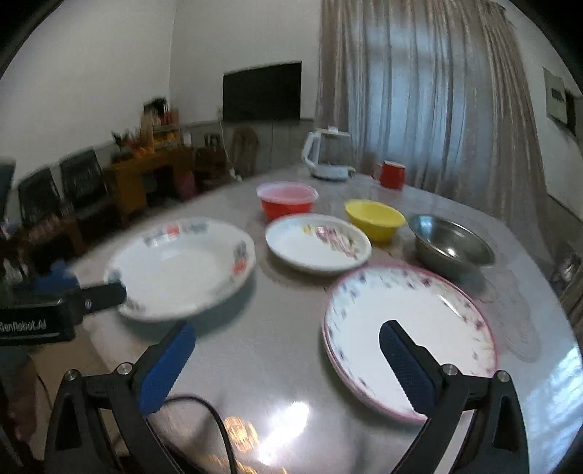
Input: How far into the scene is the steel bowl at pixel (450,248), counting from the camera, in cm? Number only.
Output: 34.8
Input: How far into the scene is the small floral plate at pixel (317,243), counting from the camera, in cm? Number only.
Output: 35.5
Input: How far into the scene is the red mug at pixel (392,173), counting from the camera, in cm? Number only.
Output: 68.3
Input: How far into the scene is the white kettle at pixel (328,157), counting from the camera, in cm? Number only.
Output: 70.1
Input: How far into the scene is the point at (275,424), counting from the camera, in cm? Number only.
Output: 13.4
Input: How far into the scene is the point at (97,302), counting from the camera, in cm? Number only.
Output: 9.9
